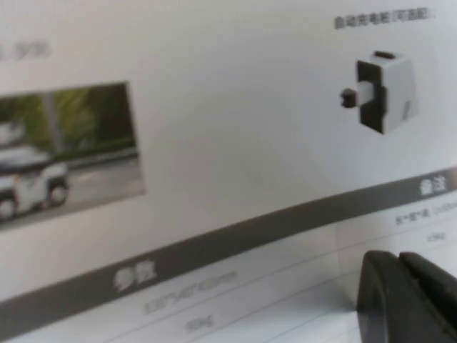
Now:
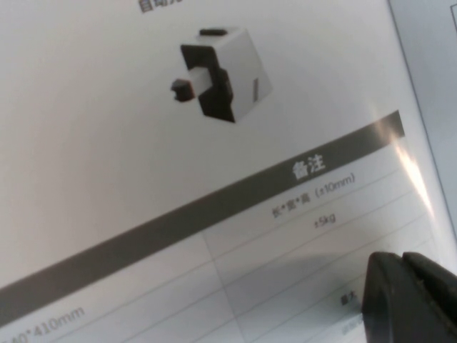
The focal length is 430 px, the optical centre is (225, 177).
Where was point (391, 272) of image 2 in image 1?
on the gripper
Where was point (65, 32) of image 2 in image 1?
out of view
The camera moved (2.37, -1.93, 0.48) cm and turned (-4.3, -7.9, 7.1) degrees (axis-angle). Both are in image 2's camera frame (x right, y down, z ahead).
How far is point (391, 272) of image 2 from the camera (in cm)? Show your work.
Match in image 1: it moves with the camera, so can't triangulate
Depth by eye ≈ 9.8 cm
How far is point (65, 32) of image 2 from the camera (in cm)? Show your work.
Match in image 1: out of view, so can't triangulate
Depth by eye ≈ 9.5 cm
